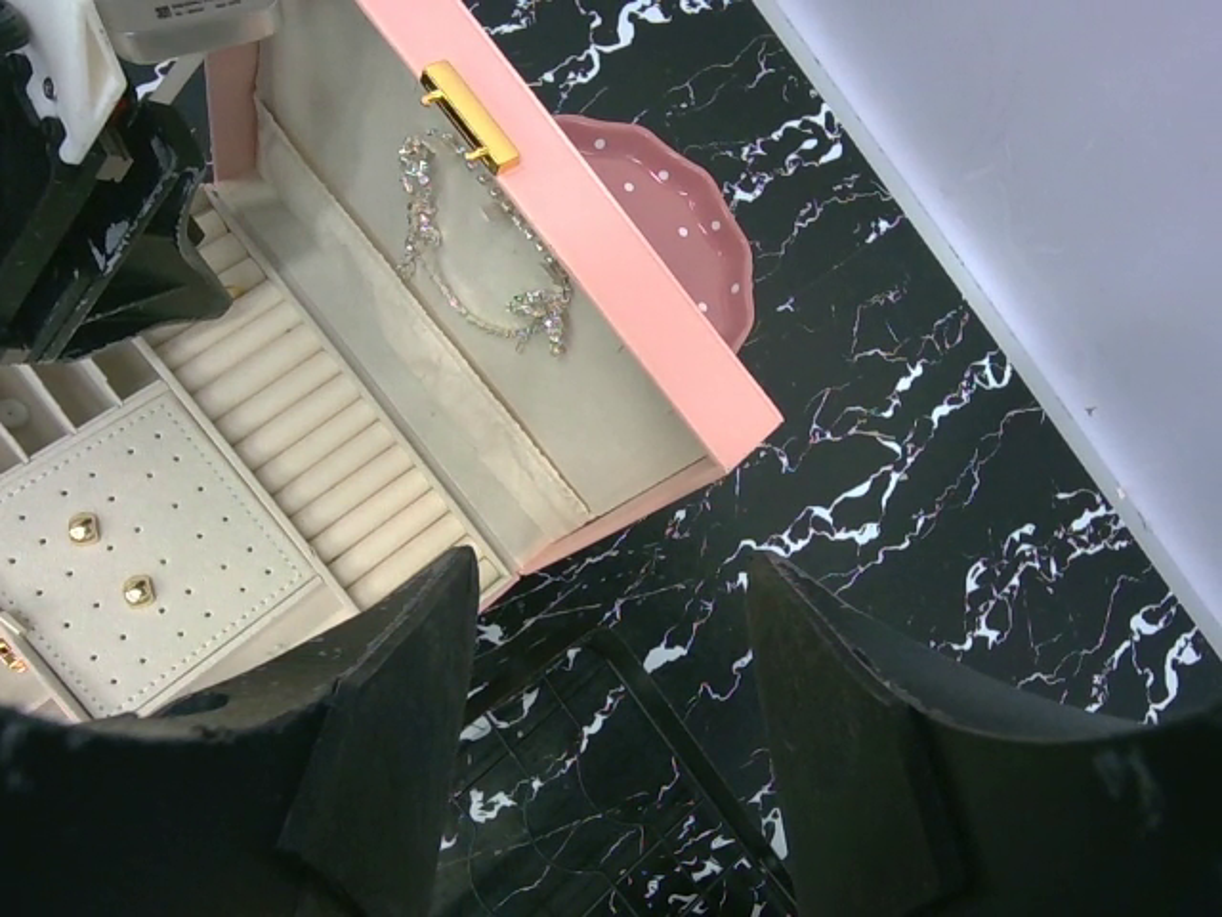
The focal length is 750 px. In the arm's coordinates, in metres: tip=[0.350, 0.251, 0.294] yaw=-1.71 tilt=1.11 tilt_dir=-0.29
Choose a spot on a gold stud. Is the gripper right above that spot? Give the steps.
Gold stud: at (83, 526)
Going straight down, the gripper lands at: (468, 610)
Error right in the picture: about -0.163 m
Error up in the picture: about 0.030 m
Picture right, in the arm's axes = (cos(yaw), sin(yaw)) = (cos(-1.71), sin(-1.71)) = (-0.139, -0.990)
Picture up, in the arm's axes = (-sin(yaw), cos(yaw)) = (0.990, -0.139)
Move = error right * picture right + error up * picture up = -0.163 * (-0.139, -0.990) + 0.030 * (0.990, -0.139) = (0.052, 0.157) m
New position = tip + move = (0.350, 0.251) + (0.052, 0.157) = (0.402, 0.408) m
Length of the move = sqrt(0.052^2 + 0.157^2) = 0.165 m
Lined up (within 0.02 m)? 0.165 >= 0.02, so no
